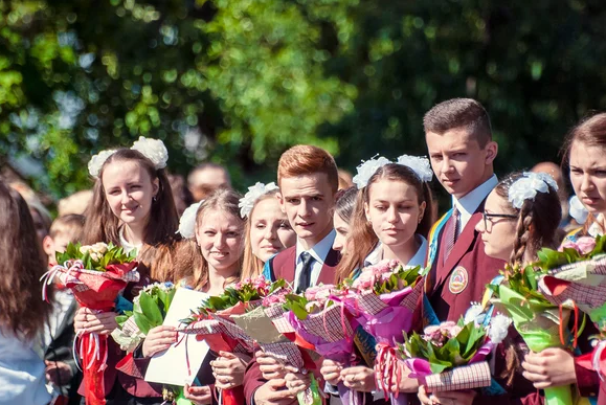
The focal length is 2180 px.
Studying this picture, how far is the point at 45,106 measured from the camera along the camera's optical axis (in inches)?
976

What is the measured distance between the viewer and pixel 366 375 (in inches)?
376

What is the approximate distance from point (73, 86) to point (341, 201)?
13.5 meters

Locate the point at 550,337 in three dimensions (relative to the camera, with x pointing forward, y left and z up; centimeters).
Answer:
(856, -97, -53)

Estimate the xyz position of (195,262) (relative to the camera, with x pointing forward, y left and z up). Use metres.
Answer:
(12.98, 0.64, -0.36)

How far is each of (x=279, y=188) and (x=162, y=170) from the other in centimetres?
190

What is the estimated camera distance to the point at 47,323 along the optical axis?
43.2 feet

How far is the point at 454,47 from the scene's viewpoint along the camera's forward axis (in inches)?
1049

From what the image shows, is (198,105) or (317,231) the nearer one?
(317,231)

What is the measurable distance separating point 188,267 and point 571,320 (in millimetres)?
4735

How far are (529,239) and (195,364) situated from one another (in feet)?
8.92

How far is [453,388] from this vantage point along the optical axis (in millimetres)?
8751

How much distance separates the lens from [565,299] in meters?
8.39

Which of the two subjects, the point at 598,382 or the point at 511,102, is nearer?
the point at 598,382

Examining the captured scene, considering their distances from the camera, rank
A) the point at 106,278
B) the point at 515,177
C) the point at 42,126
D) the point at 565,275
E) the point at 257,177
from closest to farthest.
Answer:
1. the point at 565,275
2. the point at 515,177
3. the point at 106,278
4. the point at 42,126
5. the point at 257,177

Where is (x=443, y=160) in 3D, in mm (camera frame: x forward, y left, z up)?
(10547, -679, 203)

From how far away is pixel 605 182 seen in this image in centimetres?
962

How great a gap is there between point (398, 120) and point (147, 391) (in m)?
14.9

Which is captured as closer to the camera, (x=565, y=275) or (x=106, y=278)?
(x=565, y=275)

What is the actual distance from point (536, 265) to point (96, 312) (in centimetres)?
449

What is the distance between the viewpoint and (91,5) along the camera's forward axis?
24.9 m

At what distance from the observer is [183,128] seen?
26.5 metres

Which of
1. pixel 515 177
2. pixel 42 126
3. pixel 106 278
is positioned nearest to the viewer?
pixel 515 177
